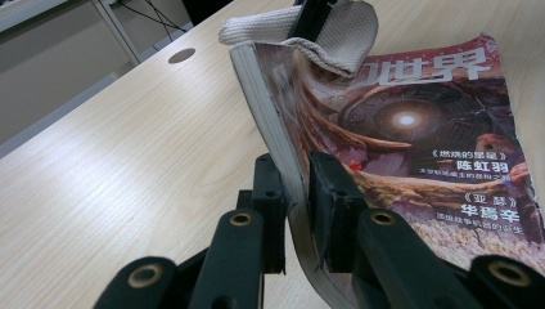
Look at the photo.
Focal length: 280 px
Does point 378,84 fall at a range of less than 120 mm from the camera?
no
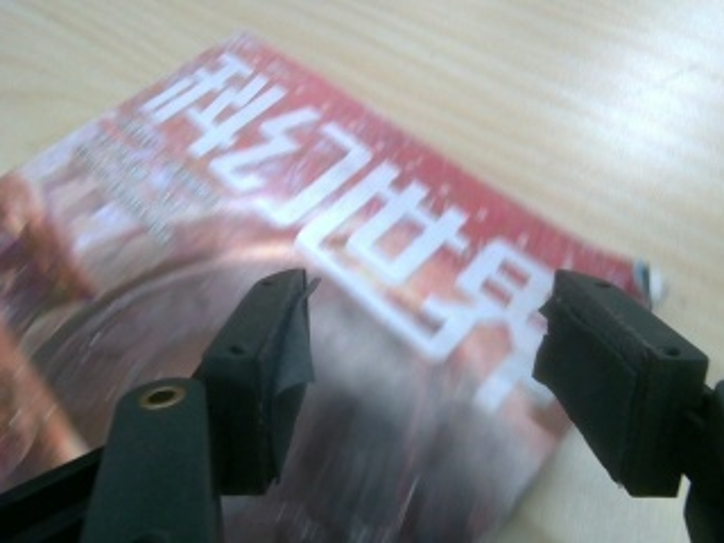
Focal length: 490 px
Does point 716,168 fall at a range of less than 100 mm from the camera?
no
